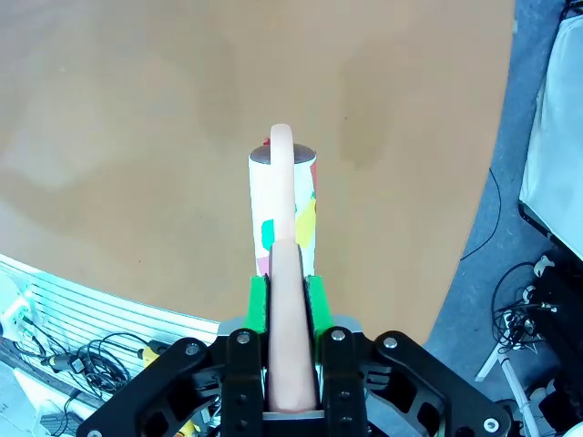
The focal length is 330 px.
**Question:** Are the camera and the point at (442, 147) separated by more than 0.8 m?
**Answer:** No.

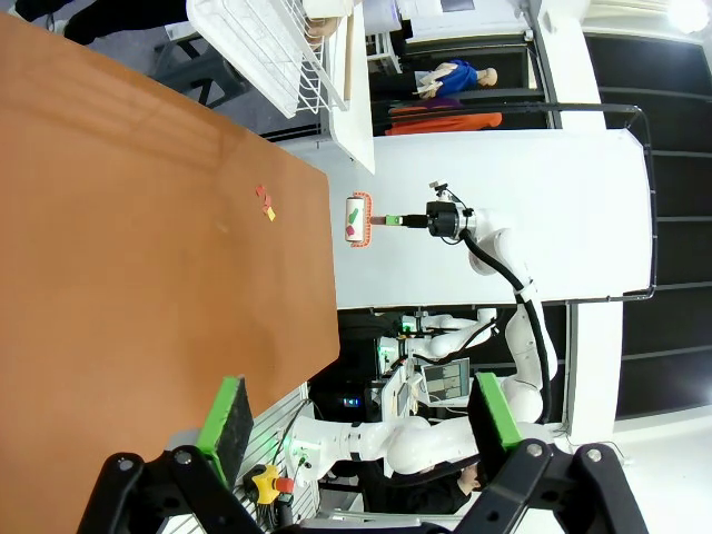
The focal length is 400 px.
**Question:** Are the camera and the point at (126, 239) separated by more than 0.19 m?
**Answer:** Yes.

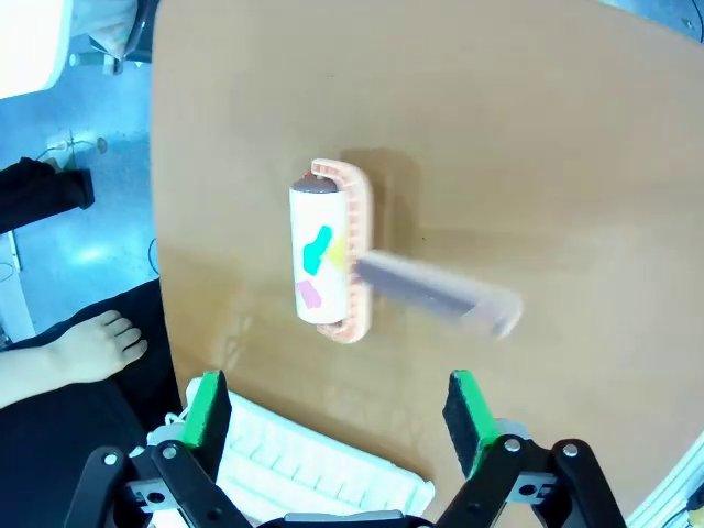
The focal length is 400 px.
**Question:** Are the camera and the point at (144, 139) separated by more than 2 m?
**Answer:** No.

